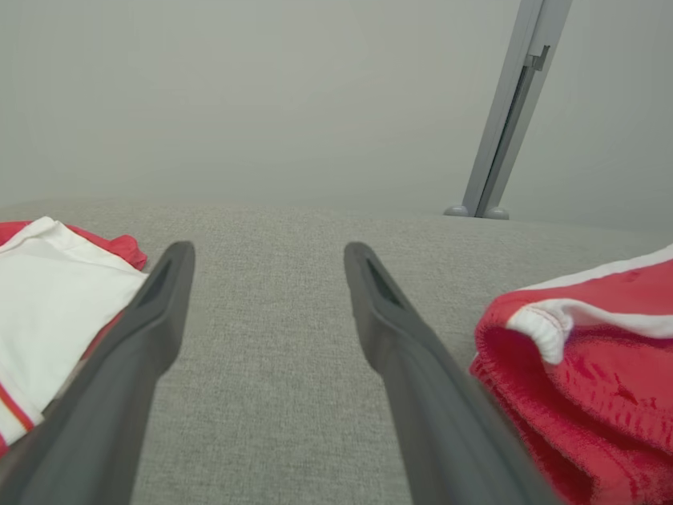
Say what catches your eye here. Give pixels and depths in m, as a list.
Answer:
- metal post (514,86): 0.607 m

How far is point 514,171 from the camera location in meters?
0.68

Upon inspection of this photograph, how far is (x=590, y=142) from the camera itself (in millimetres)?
652

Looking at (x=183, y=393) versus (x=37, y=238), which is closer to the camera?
(x=183, y=393)

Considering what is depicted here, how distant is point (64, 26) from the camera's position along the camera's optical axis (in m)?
0.52

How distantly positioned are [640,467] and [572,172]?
2.050 ft

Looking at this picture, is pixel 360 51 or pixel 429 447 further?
pixel 360 51

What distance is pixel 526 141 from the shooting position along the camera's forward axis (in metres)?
0.65

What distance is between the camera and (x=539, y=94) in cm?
61.1

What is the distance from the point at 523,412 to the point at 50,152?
2.544 ft

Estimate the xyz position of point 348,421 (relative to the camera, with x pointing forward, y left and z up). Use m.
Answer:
(0.194, -0.005, -0.080)

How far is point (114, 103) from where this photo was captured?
0.58 m

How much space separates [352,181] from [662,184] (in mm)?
505

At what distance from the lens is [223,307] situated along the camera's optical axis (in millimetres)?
247

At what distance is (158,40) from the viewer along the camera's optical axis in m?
0.54

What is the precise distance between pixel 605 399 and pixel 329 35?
541 mm

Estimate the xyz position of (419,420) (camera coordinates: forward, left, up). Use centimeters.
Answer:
(6.9, -1.3, -2.8)

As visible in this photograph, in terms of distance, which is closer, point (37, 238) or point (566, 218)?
point (37, 238)
